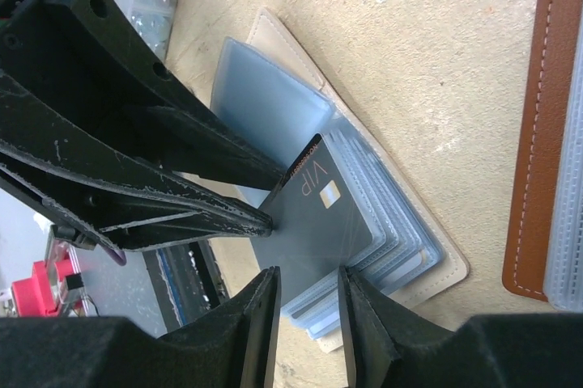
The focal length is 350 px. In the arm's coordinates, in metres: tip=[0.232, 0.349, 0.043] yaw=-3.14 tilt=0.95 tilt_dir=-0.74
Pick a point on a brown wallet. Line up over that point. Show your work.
Brown wallet: pixel (534, 153)
Where the gripper would land: (330, 276)
Offset right in the image: about 0.072 m
Offset up in the image: about 0.055 m
Image right, in the arm's axes = (cos(yaw), sin(yaw)) = (cos(-3.14), sin(-3.14)) = (-1.000, -0.002)
Image up, in the arm's axes = (-sin(yaw), cos(yaw)) = (0.002, -1.000)
Move = offset right * image right + offset up * image up = 0.072 * (-1.000, -0.002) + 0.055 * (0.002, -1.000) = (-0.072, -0.055) m
Goal = tip + move = (0.232, 0.349) + (-0.072, -0.055) = (0.160, 0.294) m
Distance to move = sqrt((-0.072)^2 + (-0.055)^2) = 0.091 m
Lined up to begin with (within 0.02 m)? 0.091 >= 0.02, so no
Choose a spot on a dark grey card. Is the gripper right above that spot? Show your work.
Dark grey card: pixel (321, 234)
Where the gripper would land: (330, 276)
Offset right in the image: about -0.005 m
Offset up in the image: about 0.018 m
Image right, in the arm's axes = (cos(yaw), sin(yaw)) = (cos(-3.14), sin(-3.14)) = (-1.000, -0.002)
Image up, in the arm's axes = (-sin(yaw), cos(yaw)) = (0.002, -1.000)
Move = offset right * image right + offset up * image up = -0.005 * (-1.000, -0.002) + 0.018 * (0.002, -1.000) = (0.005, -0.018) m
Goal = tip + move = (0.232, 0.349) + (0.005, -0.018) = (0.237, 0.331) m
Distance to move = sqrt(0.005^2 + (-0.018)^2) = 0.019 m
Lined up (within 0.02 m)? 0.019 < 0.02, so yes
